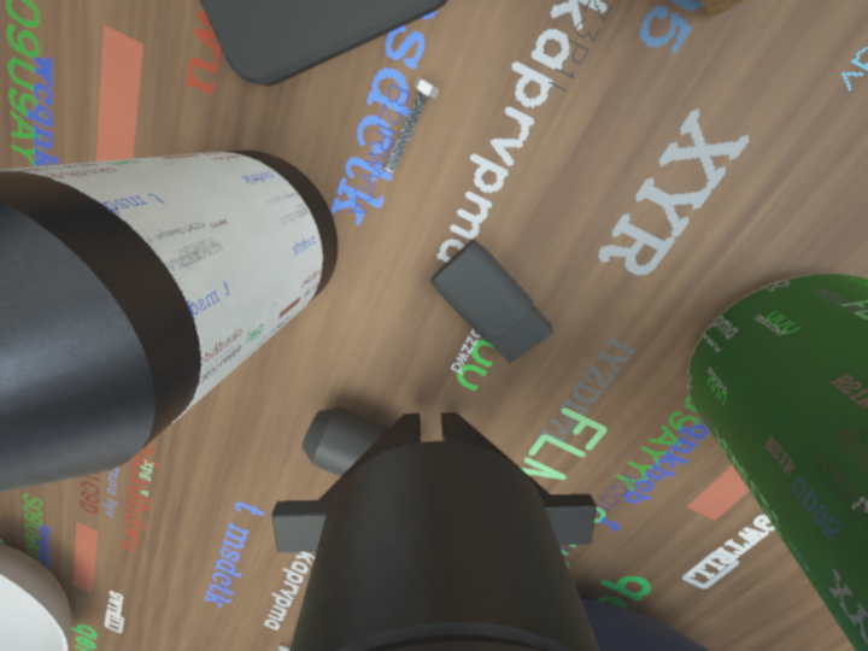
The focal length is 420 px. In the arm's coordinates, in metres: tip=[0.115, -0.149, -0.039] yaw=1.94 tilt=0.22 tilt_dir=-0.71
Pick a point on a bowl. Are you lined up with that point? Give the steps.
Bowl: at (23, 614)
Going straight down, the gripper lands at: (432, 409)
Error right in the image ≈ -0.291 m
Error up in the image ≈ -0.206 m
Image right, in the arm's axes = (cos(yaw), sin(yaw)) = (cos(1.94), sin(1.94)) = (-0.361, 0.933)
Image up, in the arm's axes = (-sin(yaw), cos(yaw)) = (-0.933, -0.361)
Move = error right × image right + error up × image up = -0.291 × (-0.361, 0.933) + (-0.206) × (-0.933, -0.361) = (0.297, -0.197) m
Goal = tip + move = (0.115, -0.149) + (0.297, -0.197) = (0.412, -0.346) m
Length of the move = √(0.297² + (-0.197)²) = 0.356 m
Lined up (within 0.02 m)? 0.356 ≥ 0.02, so no
